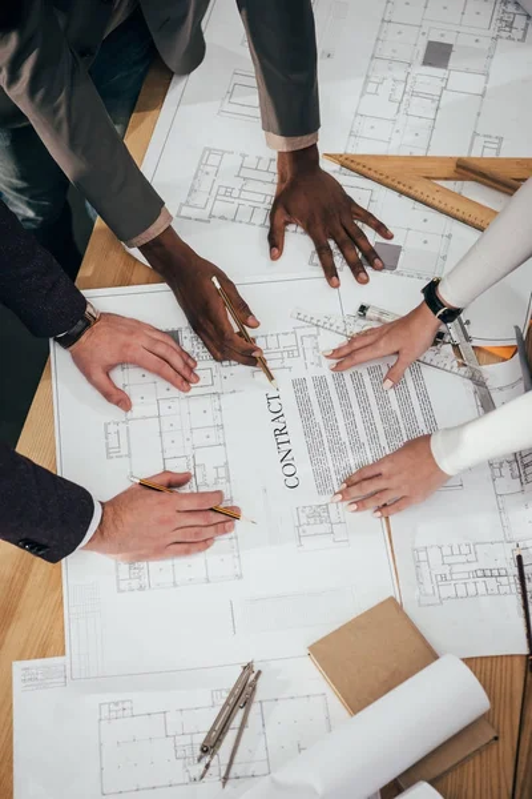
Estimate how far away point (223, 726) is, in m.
1.173
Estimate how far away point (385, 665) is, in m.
1.201
